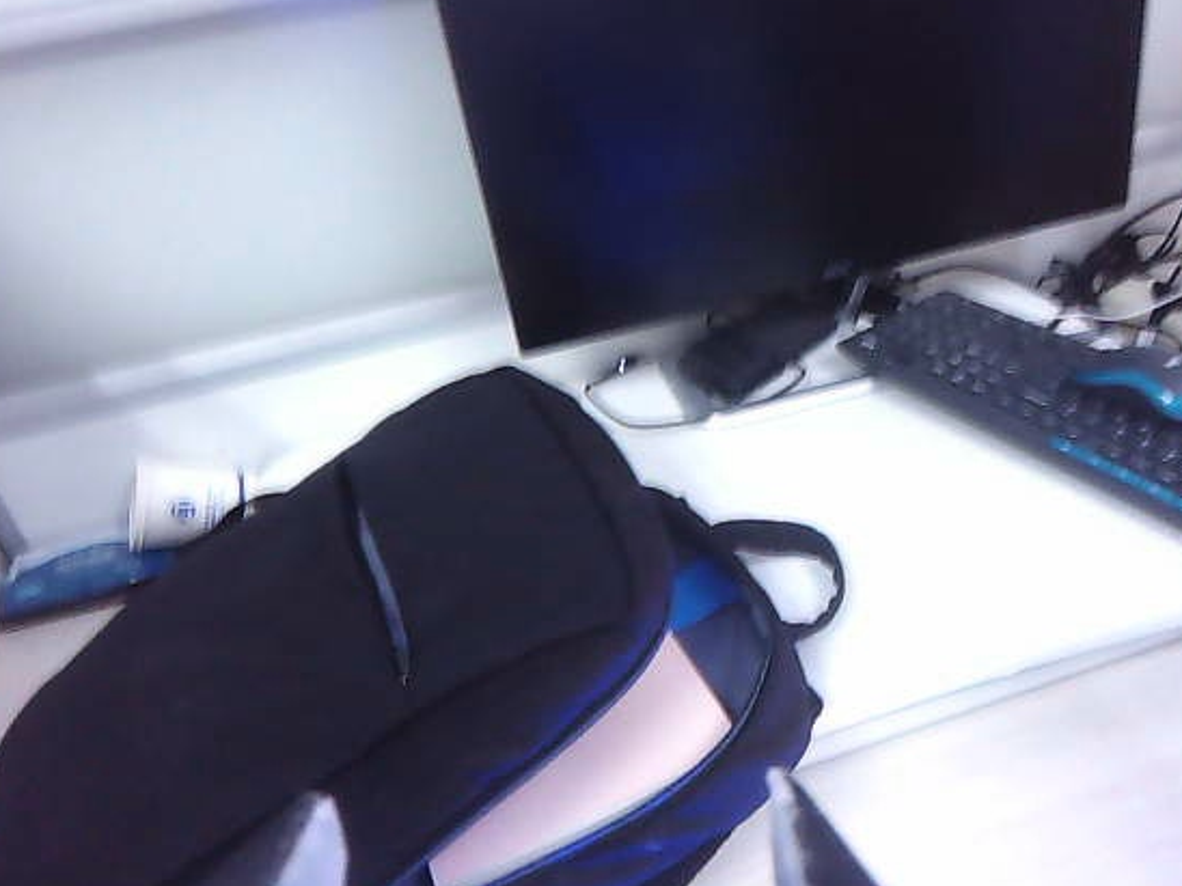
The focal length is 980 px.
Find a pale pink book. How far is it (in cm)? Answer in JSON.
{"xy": [667, 721], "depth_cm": 50.9}
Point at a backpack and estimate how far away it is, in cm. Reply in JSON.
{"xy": [400, 639], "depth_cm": 48.3}
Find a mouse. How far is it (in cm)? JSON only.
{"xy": [1157, 376], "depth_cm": 68.2}
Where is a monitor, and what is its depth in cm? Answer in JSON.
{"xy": [730, 100], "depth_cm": 72.0}
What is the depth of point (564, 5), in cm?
66.2
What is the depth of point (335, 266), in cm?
82.1
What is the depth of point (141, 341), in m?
0.808
